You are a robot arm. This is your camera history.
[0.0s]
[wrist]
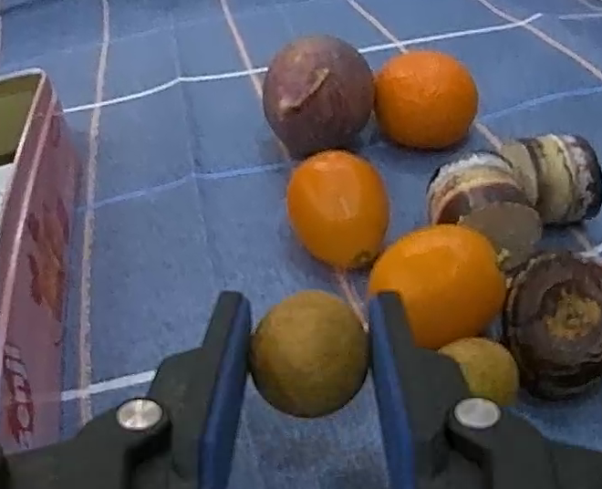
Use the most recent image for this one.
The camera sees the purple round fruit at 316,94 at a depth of 20.6 centimeters.
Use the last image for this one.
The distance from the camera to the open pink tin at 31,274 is 15.8 centimeters.
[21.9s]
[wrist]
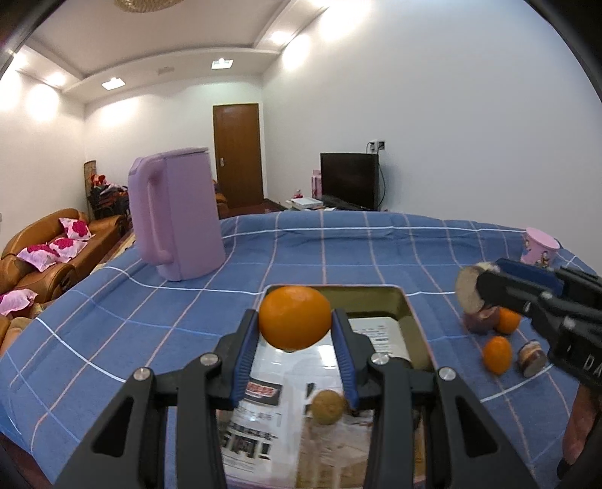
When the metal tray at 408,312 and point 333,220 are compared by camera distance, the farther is point 333,220.
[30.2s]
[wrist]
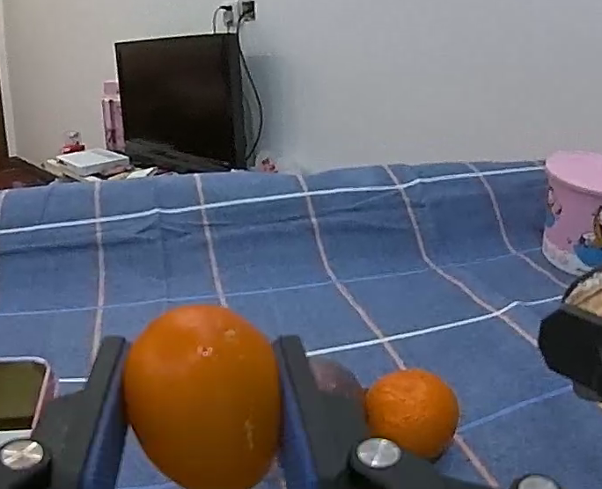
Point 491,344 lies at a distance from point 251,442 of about 26.3 centimeters.
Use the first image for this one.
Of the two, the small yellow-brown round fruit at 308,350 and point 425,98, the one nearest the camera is the small yellow-brown round fruit at 308,350.
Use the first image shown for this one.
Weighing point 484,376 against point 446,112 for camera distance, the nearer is point 484,376.
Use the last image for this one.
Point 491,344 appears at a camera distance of 32.4 centimeters.
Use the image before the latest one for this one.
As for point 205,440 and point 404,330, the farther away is point 404,330.
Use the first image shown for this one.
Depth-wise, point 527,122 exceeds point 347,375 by 13.0 centimeters.
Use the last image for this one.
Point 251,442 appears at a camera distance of 9.8 centimeters.
